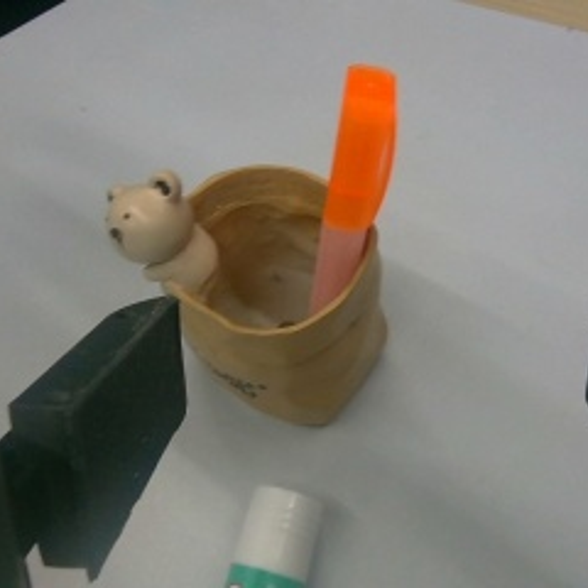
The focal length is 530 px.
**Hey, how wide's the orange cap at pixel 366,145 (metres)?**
0.016 metres

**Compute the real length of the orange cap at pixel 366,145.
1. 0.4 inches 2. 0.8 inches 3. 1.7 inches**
3

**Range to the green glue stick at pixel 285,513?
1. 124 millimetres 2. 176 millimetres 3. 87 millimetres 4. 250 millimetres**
2

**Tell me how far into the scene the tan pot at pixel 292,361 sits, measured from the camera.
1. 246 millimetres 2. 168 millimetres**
2

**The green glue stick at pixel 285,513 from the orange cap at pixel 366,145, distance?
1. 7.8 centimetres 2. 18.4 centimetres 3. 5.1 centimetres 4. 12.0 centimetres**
4

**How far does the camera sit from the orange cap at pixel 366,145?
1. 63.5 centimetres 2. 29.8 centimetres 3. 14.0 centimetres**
3

